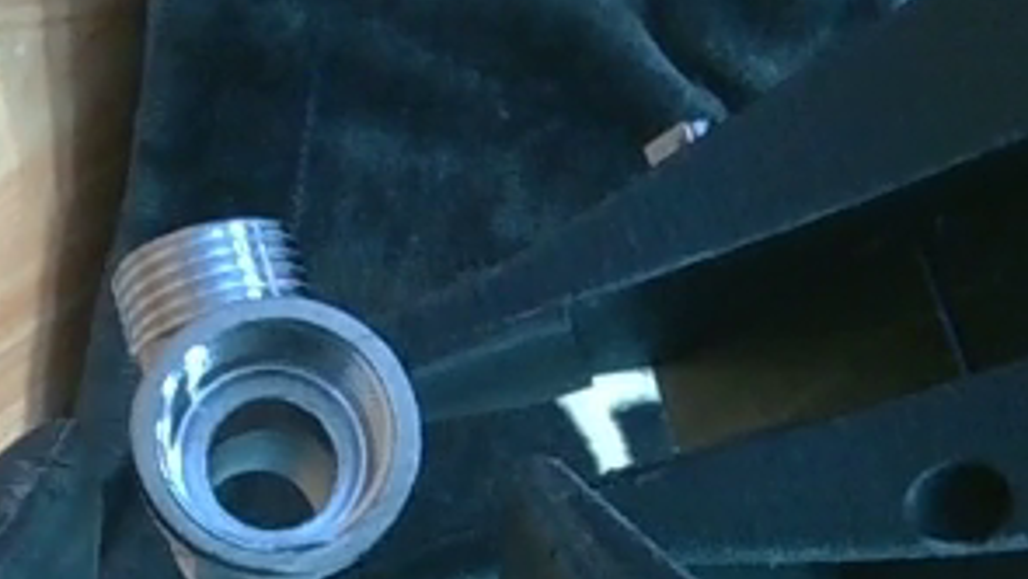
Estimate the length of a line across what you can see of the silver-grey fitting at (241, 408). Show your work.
Real size: about 2.6 cm
Edge pixels: (133, 463), (382, 338)
Size in pixels = sqrt((382 - 133)^2 + (463 - 338)^2) = 279 px
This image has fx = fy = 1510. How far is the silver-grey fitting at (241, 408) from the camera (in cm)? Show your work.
Depth = focal length * real size / size in pixels = 1510 * 2.6 / 279 = 14.1 cm
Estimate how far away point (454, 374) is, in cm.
16.4
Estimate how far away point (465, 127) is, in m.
0.35
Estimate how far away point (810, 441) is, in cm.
15.2
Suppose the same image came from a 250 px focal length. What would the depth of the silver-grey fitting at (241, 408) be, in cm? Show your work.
Depth = focal length * real size / size in pixels = 250 * 2.6 / 279 = 2.3 cm
